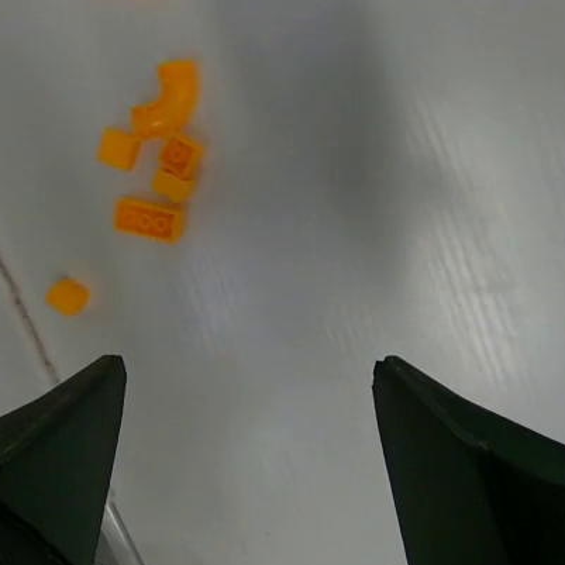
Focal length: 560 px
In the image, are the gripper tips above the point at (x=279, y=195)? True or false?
False.
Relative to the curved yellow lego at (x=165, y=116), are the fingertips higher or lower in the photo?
Lower.
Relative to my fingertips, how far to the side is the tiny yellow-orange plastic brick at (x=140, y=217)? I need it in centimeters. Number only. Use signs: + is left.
5.2
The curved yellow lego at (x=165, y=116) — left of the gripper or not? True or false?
True.
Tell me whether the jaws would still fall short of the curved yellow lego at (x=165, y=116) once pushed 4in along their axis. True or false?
True.
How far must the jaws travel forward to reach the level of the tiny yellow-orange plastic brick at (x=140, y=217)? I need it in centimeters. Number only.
11.9
